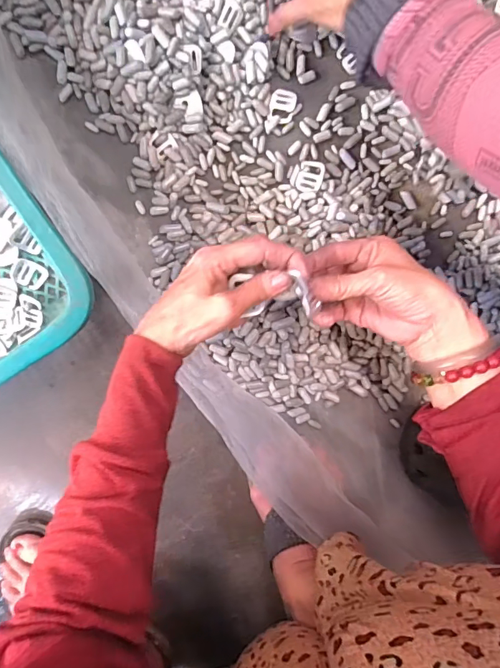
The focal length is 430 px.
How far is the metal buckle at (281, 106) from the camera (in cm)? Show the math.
Edge pixels: (282, 89), (282, 123)
Actual span ≈ 3.6 cm
Span in the image = 123 - 89 = 34 px
Distance = focal length * actual span / span in the image = 430 * 3.6 / 34 = 45.5 cm
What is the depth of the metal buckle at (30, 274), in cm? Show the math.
Edge pixels: (15, 263), (43, 284)
Actual span ≈ 3.6 cm
Span in the image = sqrt((43 - 15)^2 + (284 - 263)^2) = 35 px
Distance = focal length * actual span / span in the image = 430 * 3.6 / 35 = 44.2 cm
